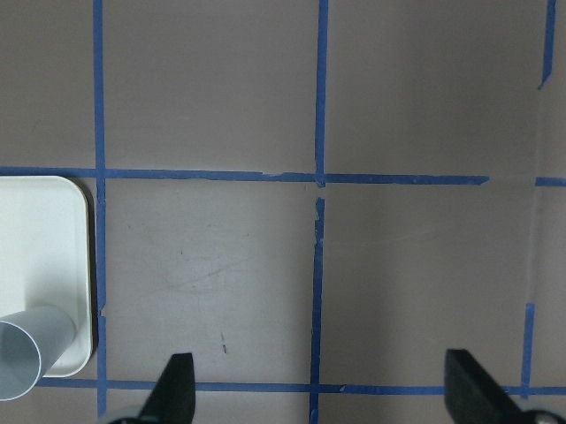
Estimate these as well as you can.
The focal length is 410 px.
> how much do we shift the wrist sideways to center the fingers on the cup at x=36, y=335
249 millimetres left or so.
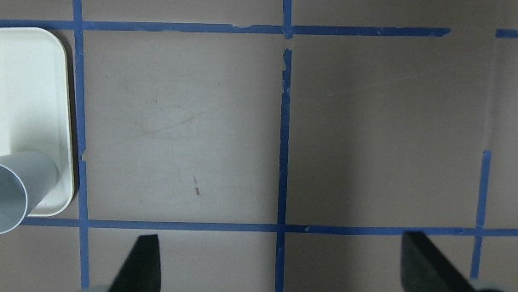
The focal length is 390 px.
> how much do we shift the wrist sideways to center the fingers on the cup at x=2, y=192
295 millimetres left or so.
